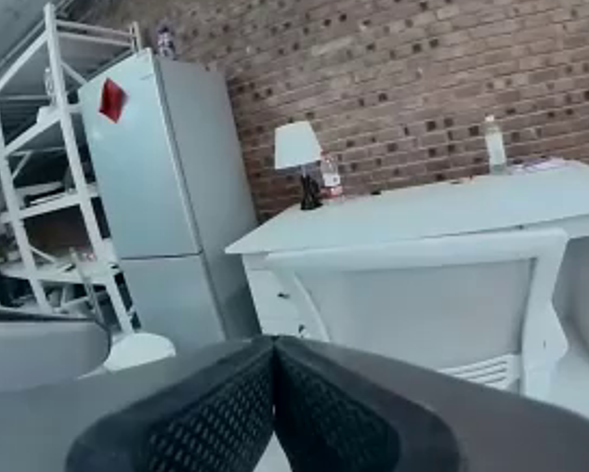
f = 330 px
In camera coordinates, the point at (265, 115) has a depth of 158 centimeters.
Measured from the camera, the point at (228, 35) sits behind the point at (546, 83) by 41 centimeters.
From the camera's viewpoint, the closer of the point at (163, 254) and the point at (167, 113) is the point at (167, 113).
